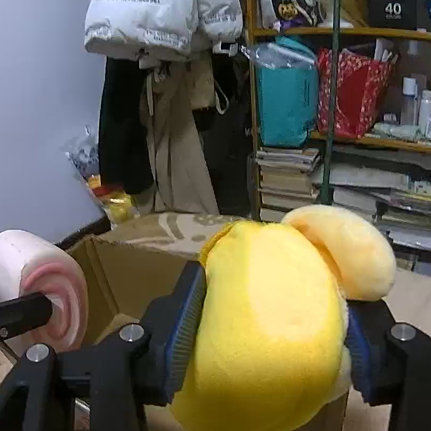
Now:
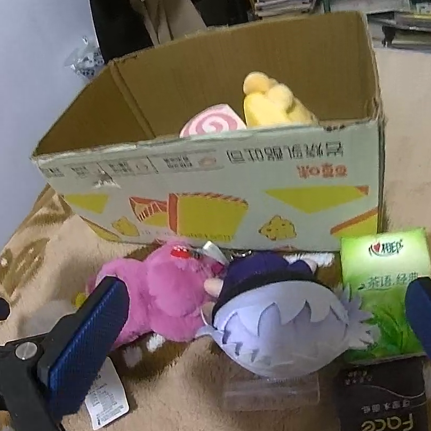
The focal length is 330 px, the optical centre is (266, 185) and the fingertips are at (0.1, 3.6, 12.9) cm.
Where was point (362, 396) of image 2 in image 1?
out of view
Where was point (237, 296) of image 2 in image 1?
out of view
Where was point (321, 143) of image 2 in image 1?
out of view
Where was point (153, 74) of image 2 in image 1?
[129, 269]
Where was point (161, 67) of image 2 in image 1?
[137, 266]
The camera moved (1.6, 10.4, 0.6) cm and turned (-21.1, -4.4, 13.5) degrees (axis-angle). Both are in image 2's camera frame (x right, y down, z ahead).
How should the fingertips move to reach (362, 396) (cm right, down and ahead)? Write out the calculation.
Same point in image 1: out of view, so can't triangulate
Estimated depth ≈ 14.0 cm
Right of the camera ≈ 5.0 cm
Down from the camera ≈ 10.9 cm
From the fingertips = (right, down, depth) - fingertips = (5.0, 10.9, 14.0) - (0.1, 3.6, 12.9) = (4.9, 7.3, 1.1) cm
If I closed now, would that point be between the fingertips? no
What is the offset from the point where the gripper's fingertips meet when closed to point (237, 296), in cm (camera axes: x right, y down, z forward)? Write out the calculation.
Same point in image 1: out of view, so can't triangulate
Estimated depth ≈ 15.4 cm
Right of the camera ≈ -1.4 cm
Down from the camera ≈ 5.4 cm
From the fingertips = (right, down, depth) - fingertips = (-1.4, 5.4, 15.4) - (0.1, 3.6, 12.9) = (-1.5, 1.8, 2.5) cm
If I closed now, would that point be between the fingertips? no
